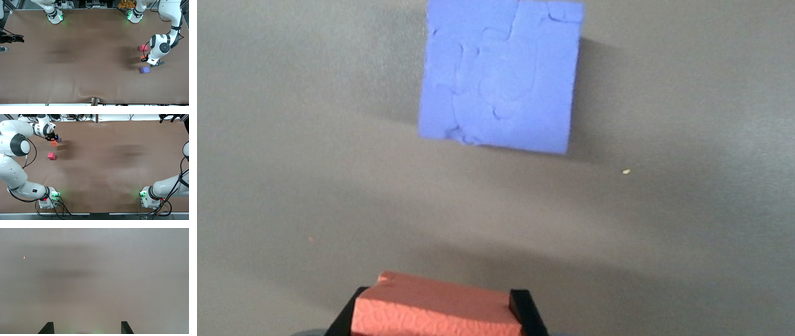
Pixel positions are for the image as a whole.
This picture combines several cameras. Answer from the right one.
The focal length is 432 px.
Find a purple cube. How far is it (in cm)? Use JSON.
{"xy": [499, 71], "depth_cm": 17.3}
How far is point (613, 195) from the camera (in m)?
0.230
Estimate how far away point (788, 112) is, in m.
0.214
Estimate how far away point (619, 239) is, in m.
0.233
